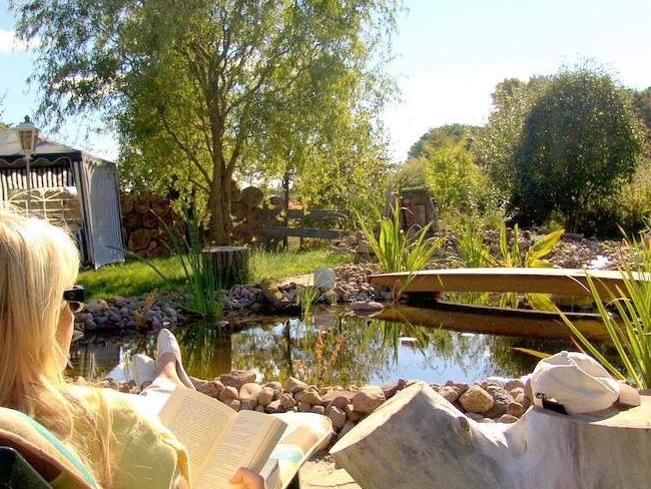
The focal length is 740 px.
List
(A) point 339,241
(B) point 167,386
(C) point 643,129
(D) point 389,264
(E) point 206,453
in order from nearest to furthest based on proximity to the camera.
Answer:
1. (E) point 206,453
2. (B) point 167,386
3. (D) point 389,264
4. (A) point 339,241
5. (C) point 643,129

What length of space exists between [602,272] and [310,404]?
314 cm

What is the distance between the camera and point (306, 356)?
519 cm

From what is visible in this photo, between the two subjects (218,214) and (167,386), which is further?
(218,214)

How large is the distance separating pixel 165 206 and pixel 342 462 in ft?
42.2

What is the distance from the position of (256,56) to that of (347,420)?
773 centimetres

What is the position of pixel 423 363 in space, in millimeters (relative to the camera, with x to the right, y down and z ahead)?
(646, 790, 4936)

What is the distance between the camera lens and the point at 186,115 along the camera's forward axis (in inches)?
401

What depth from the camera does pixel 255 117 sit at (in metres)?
9.98

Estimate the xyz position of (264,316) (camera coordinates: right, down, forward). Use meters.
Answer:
(-0.57, 0.68, 6.98)

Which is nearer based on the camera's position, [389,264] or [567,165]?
[389,264]

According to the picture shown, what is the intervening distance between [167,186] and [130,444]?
34.6ft

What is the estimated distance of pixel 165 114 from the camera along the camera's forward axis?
9956 mm

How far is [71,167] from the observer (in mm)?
11374

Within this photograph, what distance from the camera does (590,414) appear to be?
5.06ft

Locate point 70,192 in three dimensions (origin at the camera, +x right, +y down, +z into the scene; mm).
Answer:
(-3532, -714, 10153)

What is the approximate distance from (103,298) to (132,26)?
403 centimetres

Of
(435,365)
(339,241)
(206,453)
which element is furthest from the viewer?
(339,241)

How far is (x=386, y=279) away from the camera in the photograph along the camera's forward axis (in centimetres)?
700

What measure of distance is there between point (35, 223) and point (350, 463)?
85 centimetres

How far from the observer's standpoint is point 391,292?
7.65 meters

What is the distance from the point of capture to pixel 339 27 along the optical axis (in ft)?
32.6

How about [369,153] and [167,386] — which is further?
[369,153]
